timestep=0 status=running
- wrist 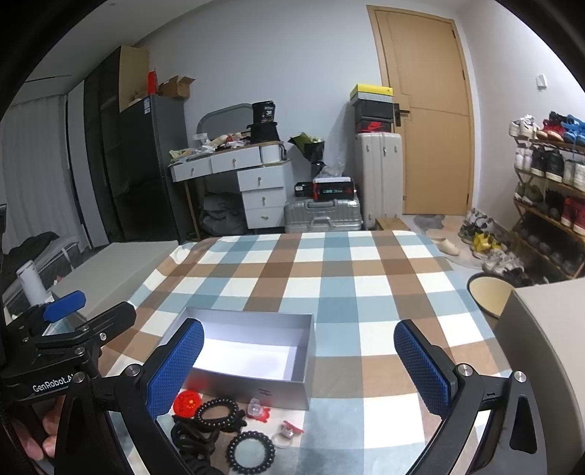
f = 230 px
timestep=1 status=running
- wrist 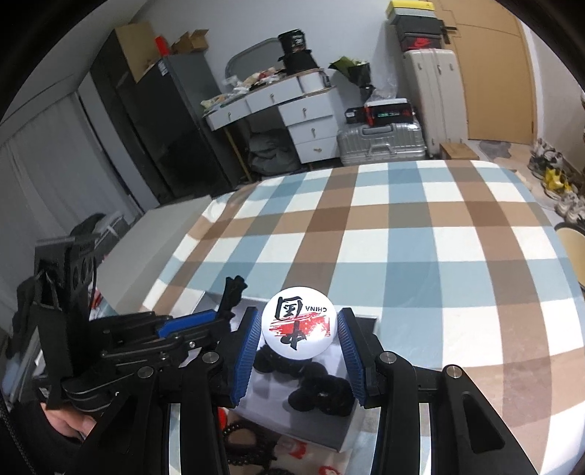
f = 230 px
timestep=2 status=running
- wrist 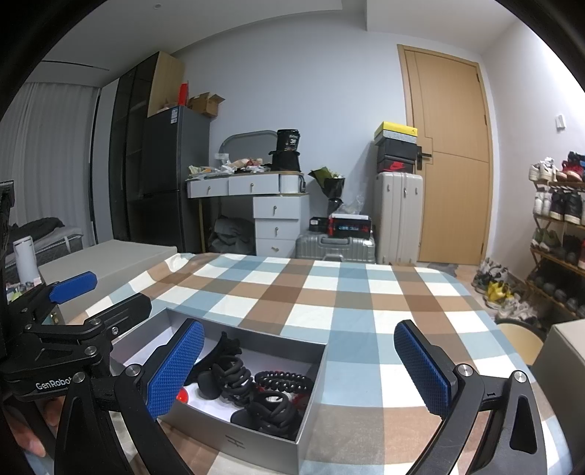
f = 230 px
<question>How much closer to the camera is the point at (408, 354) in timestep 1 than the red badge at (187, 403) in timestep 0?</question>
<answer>1.3 in</answer>
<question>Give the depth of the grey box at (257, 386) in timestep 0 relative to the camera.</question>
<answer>7.2 in</answer>
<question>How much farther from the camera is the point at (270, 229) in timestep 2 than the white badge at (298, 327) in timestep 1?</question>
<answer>59.2 in</answer>
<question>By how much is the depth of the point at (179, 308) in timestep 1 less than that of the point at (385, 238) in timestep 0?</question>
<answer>9.1 in</answer>
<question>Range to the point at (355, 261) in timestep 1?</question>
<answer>10.7 in</answer>
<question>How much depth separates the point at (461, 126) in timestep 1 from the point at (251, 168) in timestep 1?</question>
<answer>37.0 in</answer>
